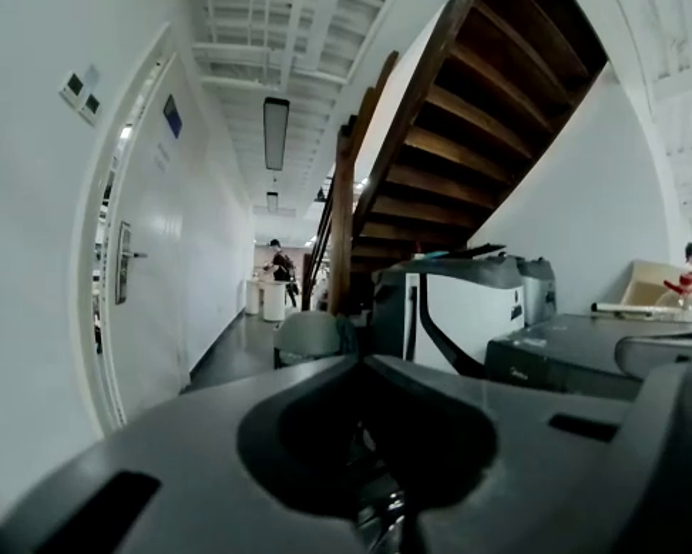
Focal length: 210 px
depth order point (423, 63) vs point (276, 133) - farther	Point (276, 133)
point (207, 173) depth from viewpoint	5.2 ft
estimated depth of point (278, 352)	4.4 ft
